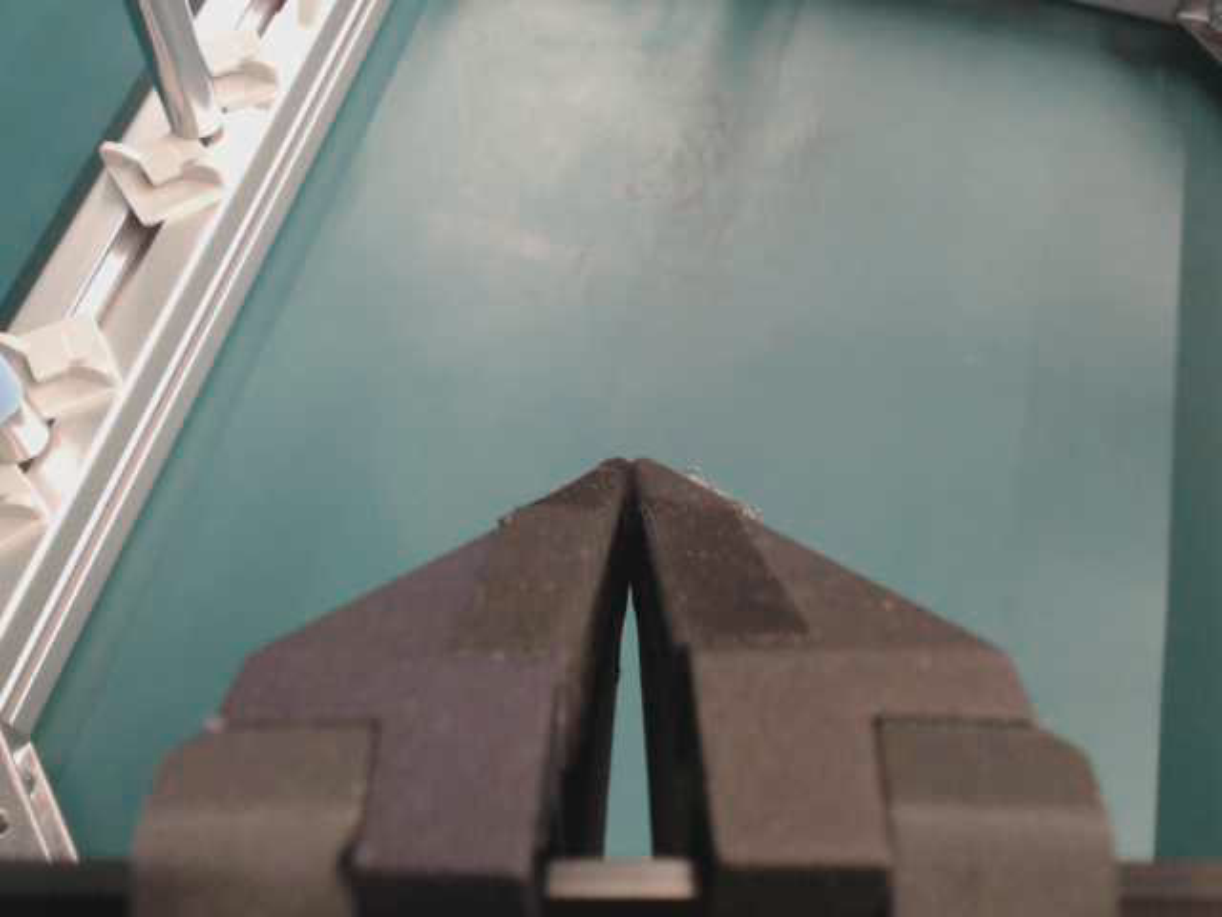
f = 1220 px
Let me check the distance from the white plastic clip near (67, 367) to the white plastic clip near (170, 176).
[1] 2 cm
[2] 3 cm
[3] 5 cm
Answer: 3
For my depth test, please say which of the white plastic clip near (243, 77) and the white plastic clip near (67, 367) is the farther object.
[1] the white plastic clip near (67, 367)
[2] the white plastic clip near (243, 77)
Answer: 2
